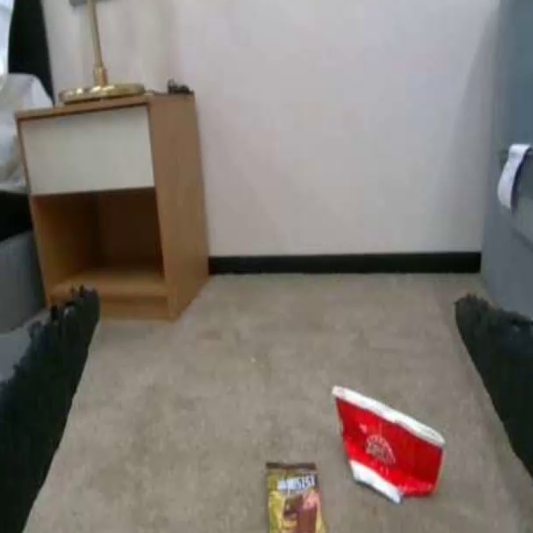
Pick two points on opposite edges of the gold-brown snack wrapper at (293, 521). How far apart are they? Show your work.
Physical size ~ 7.8 cm
Opposite edges: (267, 523), (324, 520)
Size in the image = sqrt((324 - 267)**2 + (523 - 520)**2) = 57 px
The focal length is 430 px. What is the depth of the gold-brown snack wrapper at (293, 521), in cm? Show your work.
Distance = focal length * physical size / size in the image = 430 * 7.8 / 57 = 58.8 cm
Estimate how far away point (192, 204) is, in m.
1.286
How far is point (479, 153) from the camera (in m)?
1.169
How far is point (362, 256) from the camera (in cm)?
131.7
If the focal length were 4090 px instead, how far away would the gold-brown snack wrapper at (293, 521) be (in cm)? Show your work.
Distance = focal length * physical size / size in the image = 4090 * 7.8 / 57 = 559.7 cm
